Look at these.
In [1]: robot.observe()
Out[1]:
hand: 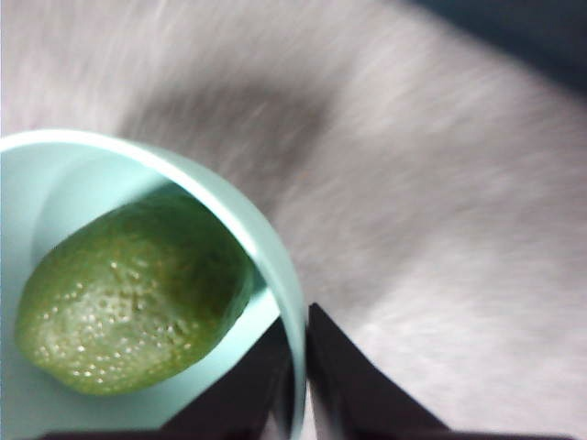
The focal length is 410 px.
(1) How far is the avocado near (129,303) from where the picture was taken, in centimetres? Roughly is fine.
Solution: 12
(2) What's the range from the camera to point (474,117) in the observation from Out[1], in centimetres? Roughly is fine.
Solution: 14
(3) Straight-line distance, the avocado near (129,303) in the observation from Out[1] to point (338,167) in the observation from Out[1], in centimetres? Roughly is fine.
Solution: 8
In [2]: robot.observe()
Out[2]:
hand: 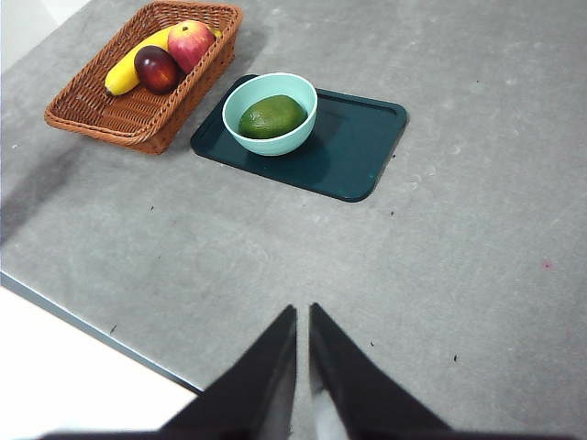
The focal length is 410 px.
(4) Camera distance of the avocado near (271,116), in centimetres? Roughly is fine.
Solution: 51
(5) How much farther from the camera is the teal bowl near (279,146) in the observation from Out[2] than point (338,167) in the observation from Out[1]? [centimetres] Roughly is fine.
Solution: 35
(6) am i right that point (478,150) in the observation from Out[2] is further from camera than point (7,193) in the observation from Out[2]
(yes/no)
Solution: No
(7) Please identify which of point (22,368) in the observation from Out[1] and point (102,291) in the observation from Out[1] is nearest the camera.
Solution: point (102,291) in the observation from Out[1]
